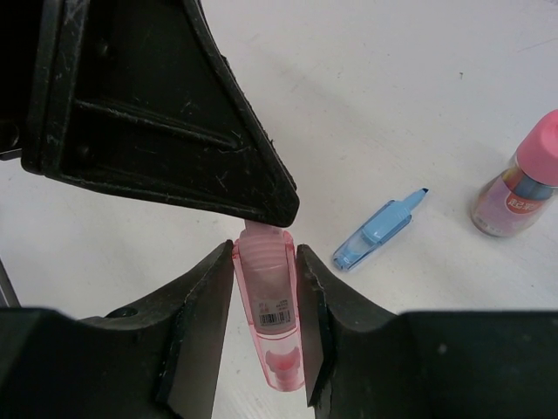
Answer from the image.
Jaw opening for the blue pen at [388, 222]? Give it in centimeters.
Roughly 2.5 cm.
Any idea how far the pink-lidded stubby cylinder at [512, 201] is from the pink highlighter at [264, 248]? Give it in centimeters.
That's roughly 21.9 cm.
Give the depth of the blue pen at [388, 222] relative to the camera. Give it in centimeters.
Maybe 31.3 cm.
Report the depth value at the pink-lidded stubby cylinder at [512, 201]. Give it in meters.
Estimated at 0.258 m.
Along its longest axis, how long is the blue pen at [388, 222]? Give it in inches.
Approximately 4.5 in.
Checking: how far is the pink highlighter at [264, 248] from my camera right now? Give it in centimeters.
It's 14.2 cm away.
